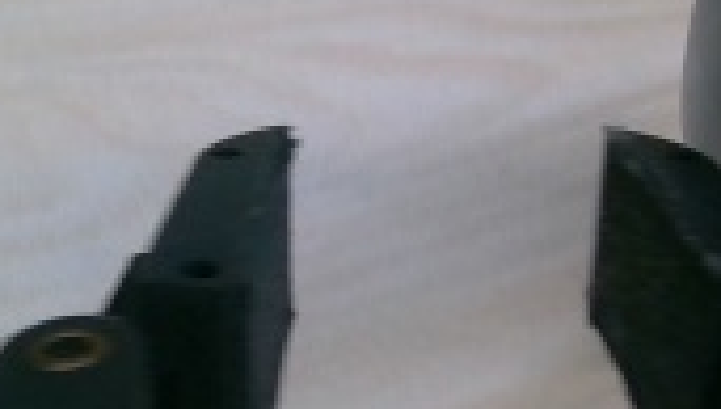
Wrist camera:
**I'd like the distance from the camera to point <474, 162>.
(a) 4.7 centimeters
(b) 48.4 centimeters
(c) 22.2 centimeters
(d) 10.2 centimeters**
(c) 22.2 centimeters

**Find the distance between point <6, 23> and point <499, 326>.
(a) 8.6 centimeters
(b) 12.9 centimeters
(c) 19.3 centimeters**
(b) 12.9 centimeters

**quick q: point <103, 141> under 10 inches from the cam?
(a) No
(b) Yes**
(b) Yes

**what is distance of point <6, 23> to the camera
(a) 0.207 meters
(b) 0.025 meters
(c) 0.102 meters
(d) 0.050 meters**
(a) 0.207 meters

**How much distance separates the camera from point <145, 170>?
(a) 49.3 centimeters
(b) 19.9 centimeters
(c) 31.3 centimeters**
(b) 19.9 centimeters

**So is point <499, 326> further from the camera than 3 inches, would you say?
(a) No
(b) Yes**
(b) Yes

